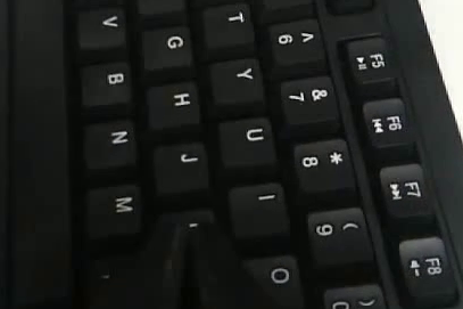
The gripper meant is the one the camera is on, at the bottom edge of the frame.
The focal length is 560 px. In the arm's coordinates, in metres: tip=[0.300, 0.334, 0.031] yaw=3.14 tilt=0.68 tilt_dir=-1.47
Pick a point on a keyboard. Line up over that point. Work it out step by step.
Keyboard: at (192, 56)
Going straight down, the gripper lands at: (191, 299)
Offset right in the picture ≈ 0.001 m
Offset up in the picture ≈ 0.069 m
Picture right, in the arm's axes = (cos(yaw), sin(yaw)) = (cos(3.14), sin(3.14)) = (-1.000, 0.002)
Picture up, in the arm's axes = (-sin(yaw), cos(yaw)) = (-0.002, -1.000)
Move = offset right * picture right + offset up * picture up = 0.001 * (-1.000, 0.002) + 0.069 * (-0.002, -1.000) = (-0.001, -0.069) m
New position = tip + move = (0.300, 0.334) + (-0.001, -0.069) = (0.299, 0.265) m
Distance to move = sqrt((-0.001)^2 + (-0.069)^2) = 0.069 m
Lined up before the move (within 0.02 m)? 0.069 >= 0.02, so no
